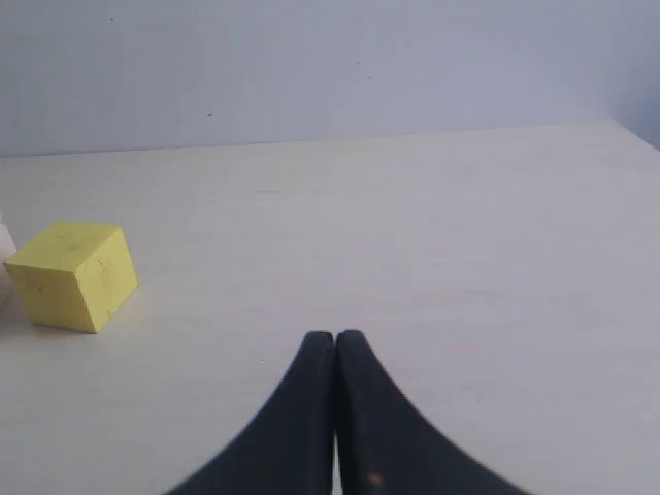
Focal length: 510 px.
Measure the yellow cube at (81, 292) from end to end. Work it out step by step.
Real span ≈ 9.5 cm
Edges: (54, 223), (97, 331)
Span in the image = √((97 - 54)² + (331 - 223)²) = 116 px
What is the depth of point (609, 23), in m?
0.63
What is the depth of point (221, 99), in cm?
65.7
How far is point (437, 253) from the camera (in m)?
0.46
